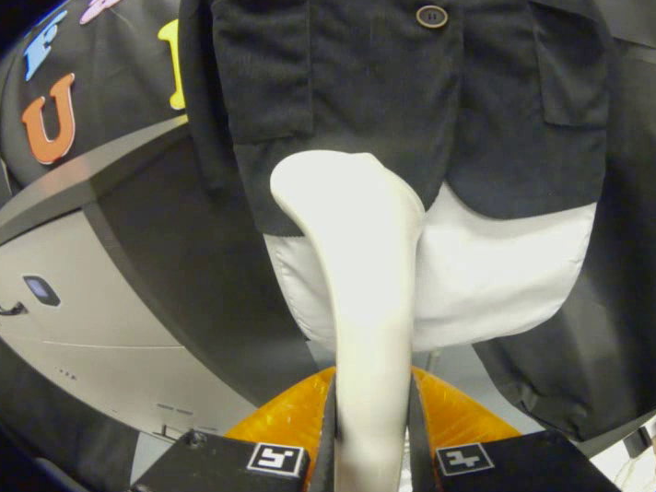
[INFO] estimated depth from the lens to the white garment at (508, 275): 247 mm
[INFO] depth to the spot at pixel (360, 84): 179 mm
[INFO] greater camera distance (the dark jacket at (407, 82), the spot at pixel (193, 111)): the spot at pixel (193, 111)
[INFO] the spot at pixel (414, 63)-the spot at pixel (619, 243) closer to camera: the spot at pixel (414, 63)
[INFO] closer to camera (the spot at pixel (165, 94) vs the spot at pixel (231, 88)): the spot at pixel (231, 88)
